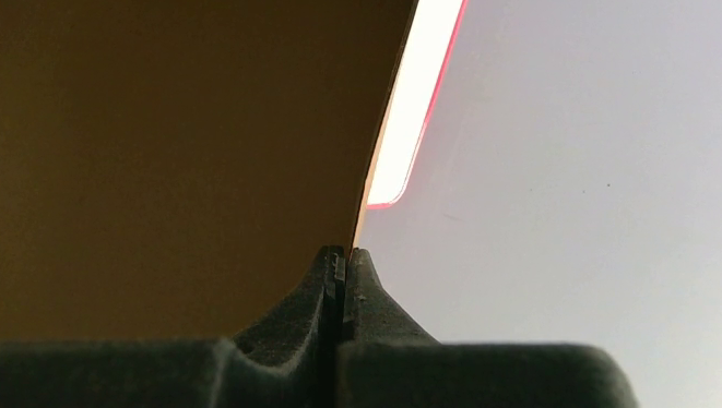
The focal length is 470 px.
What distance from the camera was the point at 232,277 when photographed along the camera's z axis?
7.19 inches

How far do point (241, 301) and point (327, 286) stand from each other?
0.290ft

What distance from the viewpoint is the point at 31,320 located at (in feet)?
0.586

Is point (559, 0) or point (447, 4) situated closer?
point (447, 4)

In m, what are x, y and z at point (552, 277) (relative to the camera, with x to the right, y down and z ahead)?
(0.234, 0.090, 0.579)

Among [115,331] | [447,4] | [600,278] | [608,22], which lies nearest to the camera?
[115,331]

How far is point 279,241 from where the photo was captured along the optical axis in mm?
183

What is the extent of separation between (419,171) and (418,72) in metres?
0.130

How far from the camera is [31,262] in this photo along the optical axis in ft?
0.587

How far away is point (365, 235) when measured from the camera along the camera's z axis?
1.935 ft

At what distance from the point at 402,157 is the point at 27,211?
1.300 ft

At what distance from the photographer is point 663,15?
0.527m

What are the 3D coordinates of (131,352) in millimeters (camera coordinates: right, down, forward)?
(-16, 10, 33)

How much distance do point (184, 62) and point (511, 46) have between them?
455 mm

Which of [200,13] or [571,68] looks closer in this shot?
[200,13]

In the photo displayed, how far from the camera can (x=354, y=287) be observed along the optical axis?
10.4 centimetres

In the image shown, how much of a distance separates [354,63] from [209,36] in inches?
2.26

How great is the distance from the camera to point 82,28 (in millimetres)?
180

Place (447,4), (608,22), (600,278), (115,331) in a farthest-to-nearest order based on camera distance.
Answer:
(600,278)
(608,22)
(447,4)
(115,331)

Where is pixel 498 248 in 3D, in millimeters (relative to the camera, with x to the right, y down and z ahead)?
(168, 54, 579)

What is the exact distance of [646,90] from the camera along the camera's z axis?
539 mm

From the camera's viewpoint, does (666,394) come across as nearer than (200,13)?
No
